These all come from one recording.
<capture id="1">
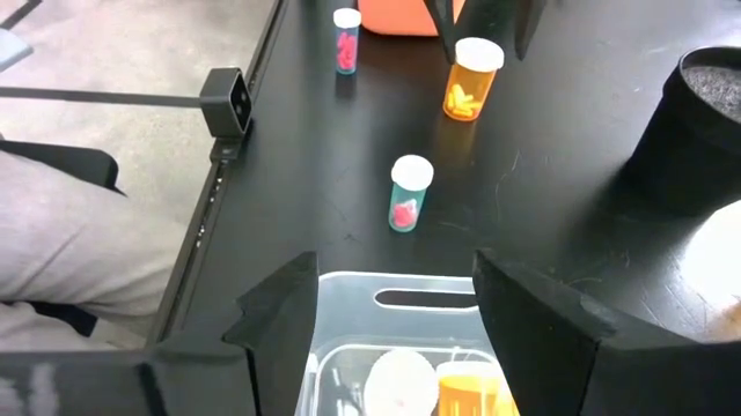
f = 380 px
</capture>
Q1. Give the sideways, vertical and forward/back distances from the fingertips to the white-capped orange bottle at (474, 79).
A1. Right: 0.085 m, up: 0.046 m, forward: 0.260 m.

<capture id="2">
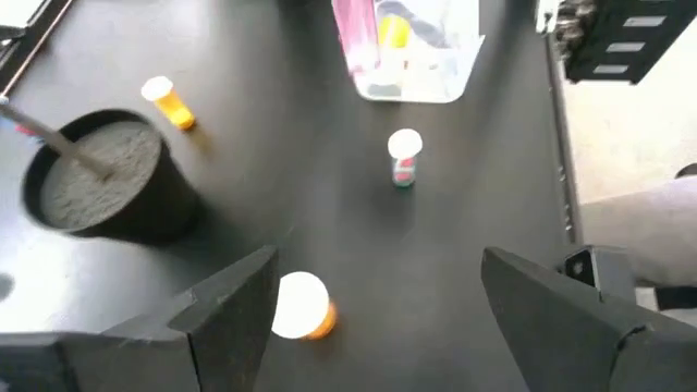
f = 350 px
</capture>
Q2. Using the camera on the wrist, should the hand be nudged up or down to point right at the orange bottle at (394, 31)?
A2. Up.

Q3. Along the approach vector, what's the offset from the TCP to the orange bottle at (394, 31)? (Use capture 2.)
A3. 0.344 m.

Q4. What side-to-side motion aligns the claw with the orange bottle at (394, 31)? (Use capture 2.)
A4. Right: 0.037 m.

